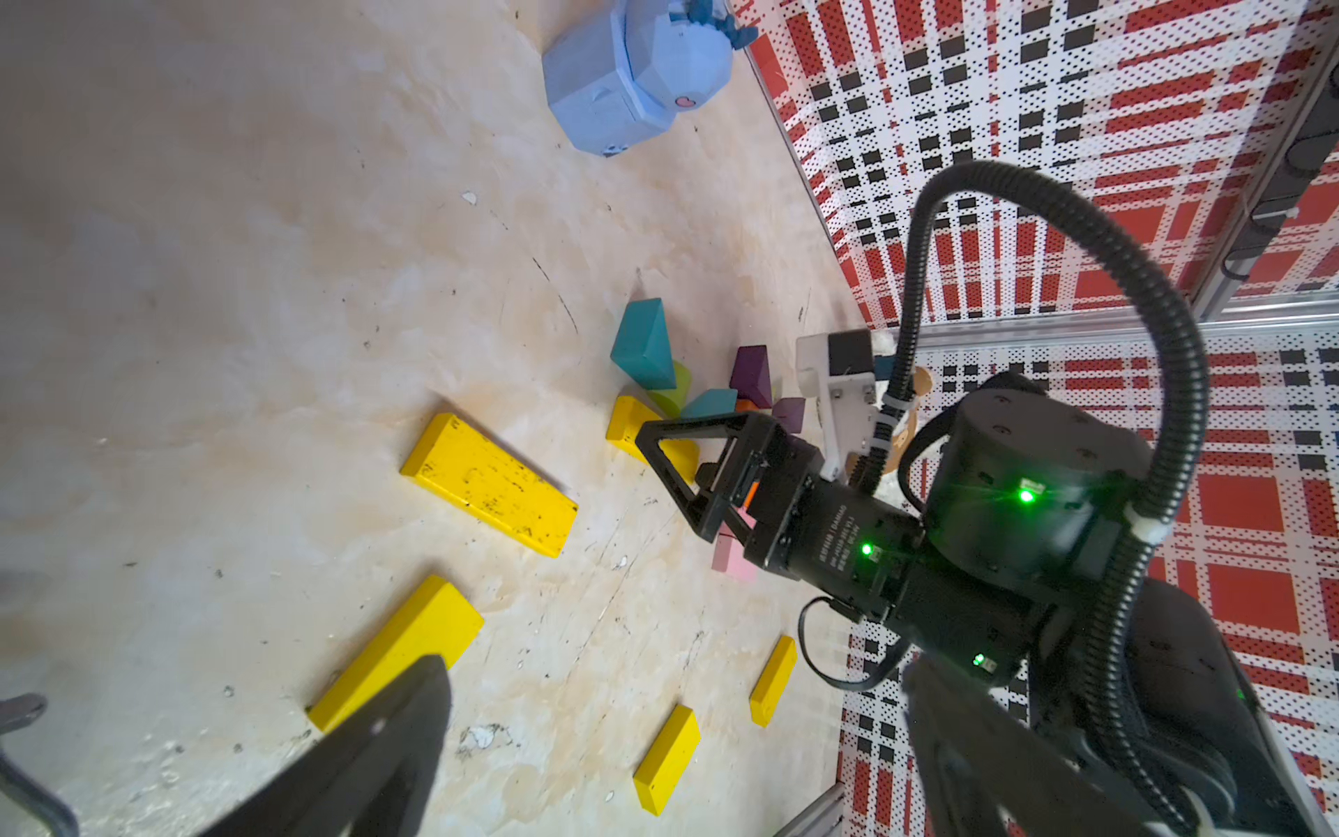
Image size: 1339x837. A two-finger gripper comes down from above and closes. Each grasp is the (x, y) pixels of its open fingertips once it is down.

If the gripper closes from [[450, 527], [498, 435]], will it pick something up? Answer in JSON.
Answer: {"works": true}

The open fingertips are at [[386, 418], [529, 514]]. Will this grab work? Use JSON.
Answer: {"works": false, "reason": "finger_hits_object"}

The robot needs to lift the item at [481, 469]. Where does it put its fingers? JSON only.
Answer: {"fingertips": [[467, 545], [520, 444]]}

